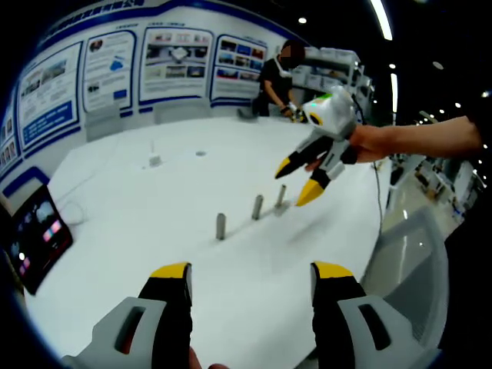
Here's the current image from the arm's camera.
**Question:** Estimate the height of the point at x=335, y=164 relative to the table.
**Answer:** 0.161m

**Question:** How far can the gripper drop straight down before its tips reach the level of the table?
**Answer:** 0.126m

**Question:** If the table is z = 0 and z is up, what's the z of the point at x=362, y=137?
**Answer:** 0.211m

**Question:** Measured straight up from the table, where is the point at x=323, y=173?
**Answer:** 0.141m

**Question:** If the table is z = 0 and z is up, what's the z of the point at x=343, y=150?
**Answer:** 0.181m

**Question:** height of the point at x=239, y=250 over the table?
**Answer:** 0.000m

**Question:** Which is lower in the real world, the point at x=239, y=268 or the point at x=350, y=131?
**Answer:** The point at x=239, y=268

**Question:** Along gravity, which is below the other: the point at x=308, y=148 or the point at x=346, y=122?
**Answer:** The point at x=308, y=148

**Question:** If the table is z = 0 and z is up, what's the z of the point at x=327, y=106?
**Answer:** 0.239m

